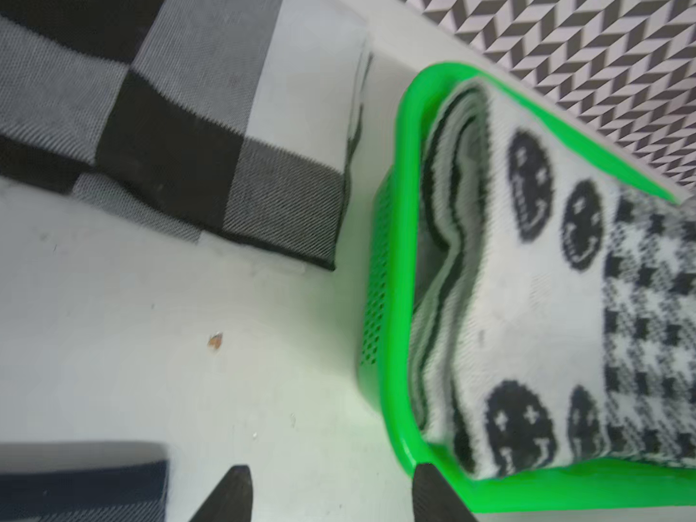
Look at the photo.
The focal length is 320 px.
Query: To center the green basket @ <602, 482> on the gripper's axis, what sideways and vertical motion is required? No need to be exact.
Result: It's 22 centimeters to the right and 14 centimeters down.
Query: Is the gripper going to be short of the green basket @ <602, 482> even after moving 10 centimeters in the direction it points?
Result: No.
